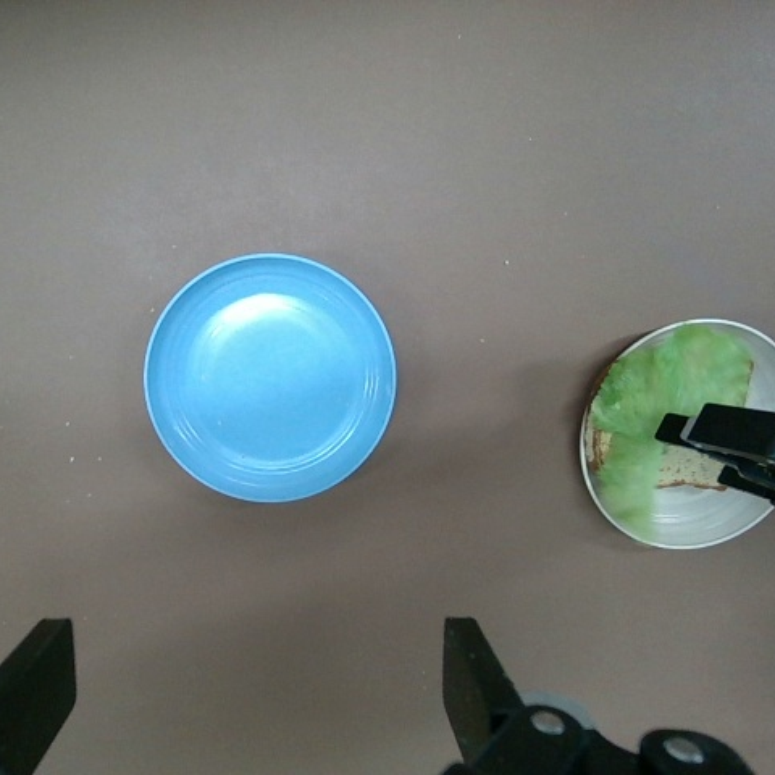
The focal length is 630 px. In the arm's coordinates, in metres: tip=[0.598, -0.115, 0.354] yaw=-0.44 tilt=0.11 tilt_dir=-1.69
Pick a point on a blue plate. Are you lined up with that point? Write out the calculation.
Blue plate: at (272, 359)
Going straight down, the gripper lands at: (273, 389)
Gap right in the image: about -0.001 m
Gap up in the image: about 0.025 m
Image right, in the arm's axes = (cos(yaw), sin(yaw)) = (cos(-0.44), sin(-0.44)) = (0.905, -0.426)
Image up, in the arm's axes = (-sin(yaw), cos(yaw)) = (0.426, 0.905)
Move = gap right * image right + gap up * image up = -0.001 * (0.905, -0.426) + 0.025 * (0.426, 0.905) = (0.010, 0.023) m
Goal = tip + move = (0.598, -0.115) + (0.010, 0.023) = (0.608, -0.092) m
Length of the move = sqrt(0.010^2 + 0.023^2) = 0.025 m
Lined up (within 0.02 m)? 0.025 >= 0.02, so no
